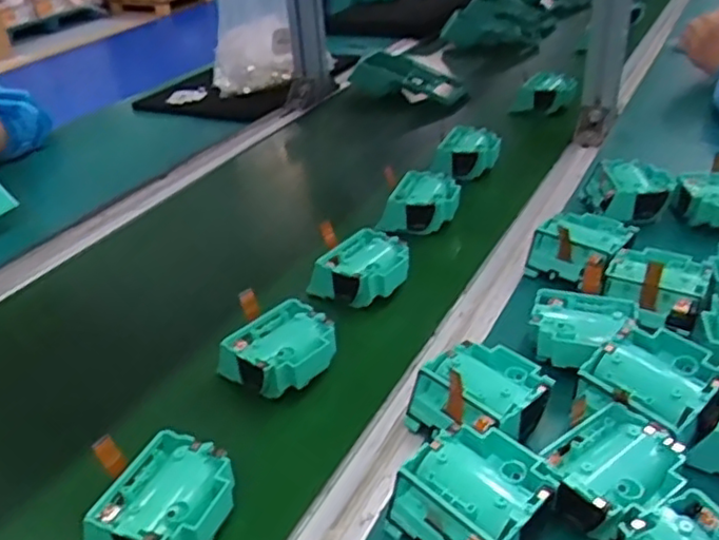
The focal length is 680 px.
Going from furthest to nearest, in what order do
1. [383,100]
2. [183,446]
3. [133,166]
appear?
[383,100], [133,166], [183,446]

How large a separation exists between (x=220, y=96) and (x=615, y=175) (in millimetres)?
698

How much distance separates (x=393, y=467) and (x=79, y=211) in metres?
0.562

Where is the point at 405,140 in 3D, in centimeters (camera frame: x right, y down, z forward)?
(6.9, -19.6, 103.5)

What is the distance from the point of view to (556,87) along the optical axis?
0.973 m

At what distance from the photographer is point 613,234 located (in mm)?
599

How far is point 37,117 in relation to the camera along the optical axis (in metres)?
0.984

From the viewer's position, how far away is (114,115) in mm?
1102

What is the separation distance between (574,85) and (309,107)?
398 millimetres

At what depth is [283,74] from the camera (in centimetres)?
114.0

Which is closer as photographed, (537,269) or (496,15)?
(537,269)

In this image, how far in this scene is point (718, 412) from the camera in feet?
1.479

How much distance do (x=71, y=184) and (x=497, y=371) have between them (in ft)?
2.303

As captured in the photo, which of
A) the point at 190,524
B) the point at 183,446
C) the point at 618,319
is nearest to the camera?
the point at 190,524

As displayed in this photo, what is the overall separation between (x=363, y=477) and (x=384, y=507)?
0.117ft

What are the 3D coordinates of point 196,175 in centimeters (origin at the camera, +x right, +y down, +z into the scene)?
(-21.2, -12.3, 89.1)

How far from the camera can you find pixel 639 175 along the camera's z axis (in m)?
0.696

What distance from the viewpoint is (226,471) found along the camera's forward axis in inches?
16.47

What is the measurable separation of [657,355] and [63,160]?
86.4cm

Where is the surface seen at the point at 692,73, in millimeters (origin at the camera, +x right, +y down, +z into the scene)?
(511, -302, 1051)

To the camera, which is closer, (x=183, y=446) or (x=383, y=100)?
(x=183, y=446)

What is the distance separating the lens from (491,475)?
39.4 centimetres

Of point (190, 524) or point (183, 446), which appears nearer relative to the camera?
point (190, 524)
